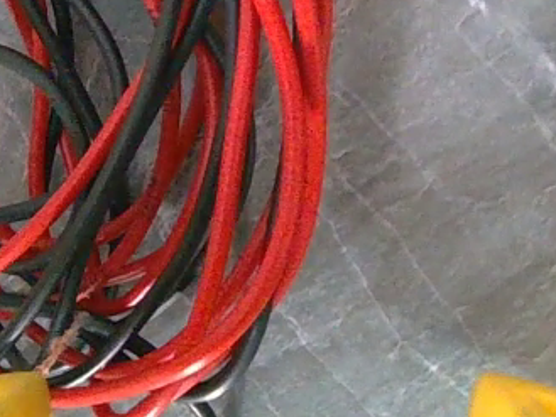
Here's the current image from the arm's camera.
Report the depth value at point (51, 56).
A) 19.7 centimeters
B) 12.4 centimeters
B)
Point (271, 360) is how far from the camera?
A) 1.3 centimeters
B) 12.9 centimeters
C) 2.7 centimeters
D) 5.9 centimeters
B)
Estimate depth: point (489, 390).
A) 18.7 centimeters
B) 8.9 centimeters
B)
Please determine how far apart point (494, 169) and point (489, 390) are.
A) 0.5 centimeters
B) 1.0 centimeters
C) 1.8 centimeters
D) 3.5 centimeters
D)
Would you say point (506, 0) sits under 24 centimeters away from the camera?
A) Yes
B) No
A)
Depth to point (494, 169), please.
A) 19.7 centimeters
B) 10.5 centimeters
B)
